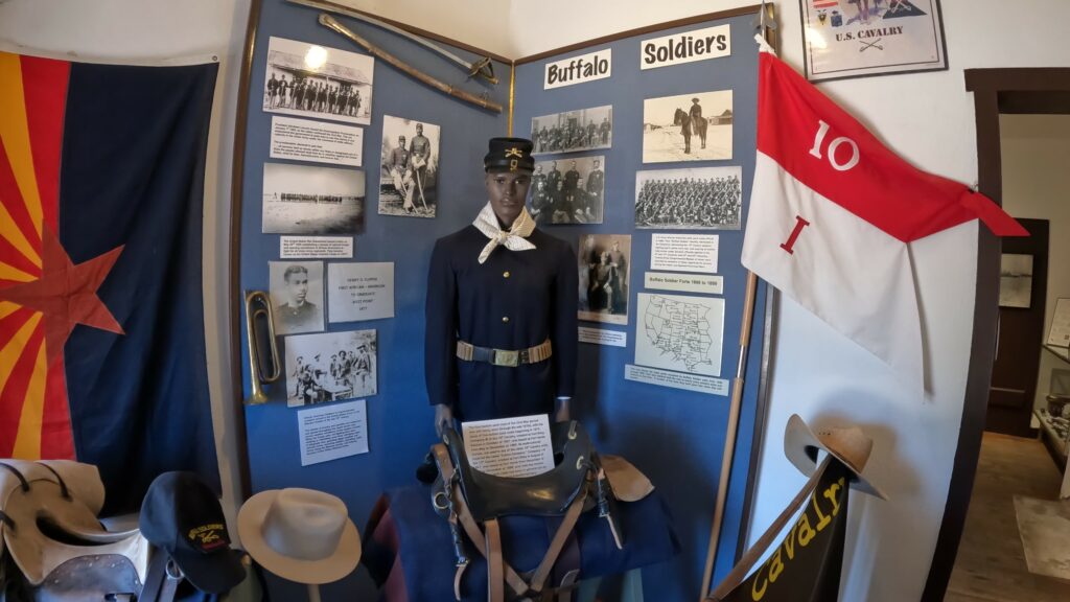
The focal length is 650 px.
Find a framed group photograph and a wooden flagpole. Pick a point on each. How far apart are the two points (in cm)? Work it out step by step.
Framed group photograph: pixel (318, 82), depth ≈ 215.6 cm
Wooden flagpole: pixel (742, 364), depth ≈ 218.6 cm
Difference across the image ≈ 170.7 cm
Depth difference = 218.6 - 215.6 = 3.0 cm
Distance = √(difference across the image² + depth difference²) = √(170.7² + 3.0²) = 170.7 cm
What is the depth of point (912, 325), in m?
1.968
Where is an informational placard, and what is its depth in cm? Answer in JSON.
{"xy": [676, 379], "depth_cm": 233.5}
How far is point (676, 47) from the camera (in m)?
2.299
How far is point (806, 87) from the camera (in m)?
2.080
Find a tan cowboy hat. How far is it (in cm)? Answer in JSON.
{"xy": [300, 534], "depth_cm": 152.6}
